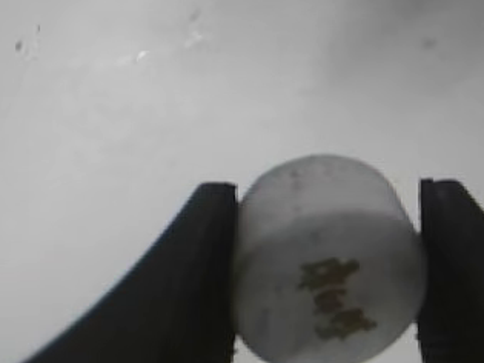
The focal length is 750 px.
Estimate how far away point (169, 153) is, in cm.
17.9
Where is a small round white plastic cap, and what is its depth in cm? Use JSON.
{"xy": [329, 266], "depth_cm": 10.5}
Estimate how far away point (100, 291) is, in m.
0.199
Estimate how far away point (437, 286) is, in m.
0.102
